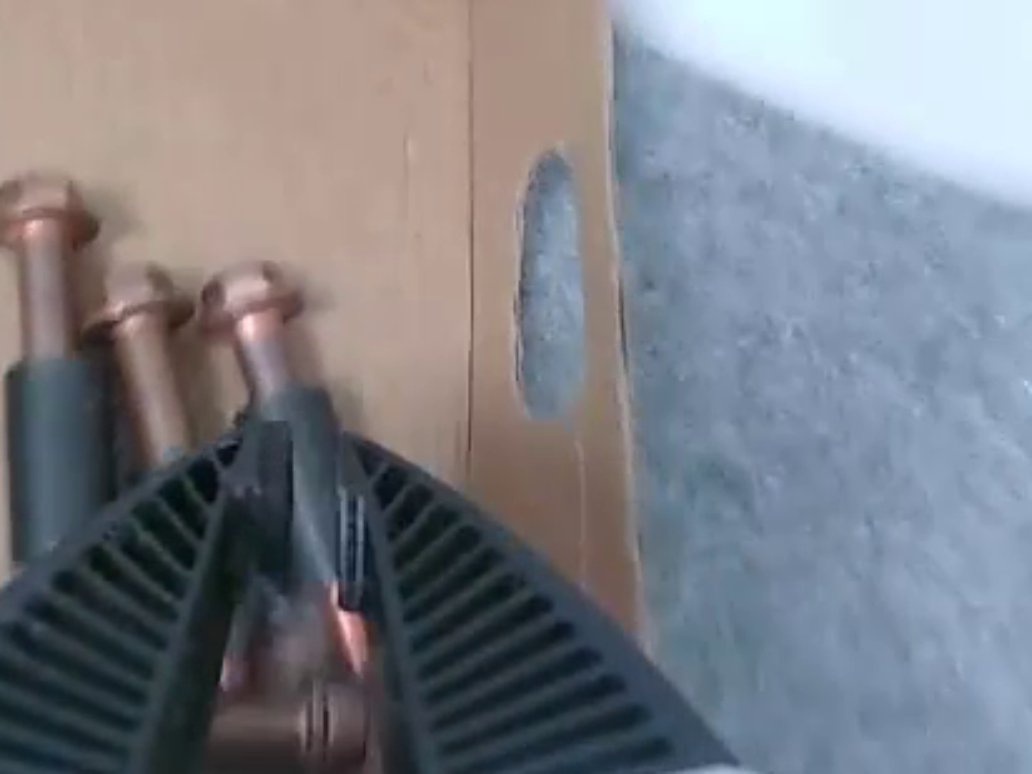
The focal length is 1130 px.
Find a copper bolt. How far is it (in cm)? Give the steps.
Location: (38, 221)
Edges: (23, 174), (74, 331)
Apparent span = √((74 − 23)² + (331 − 174)²) = 165 px
Actual span ≈ 3.0 cm
Depth = focal length × actual span ÷ apparent span = 1130 × 3.0 ÷ 165 = 20.5 cm
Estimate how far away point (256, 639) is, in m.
0.179
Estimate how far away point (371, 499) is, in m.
0.116
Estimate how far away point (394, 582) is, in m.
0.104
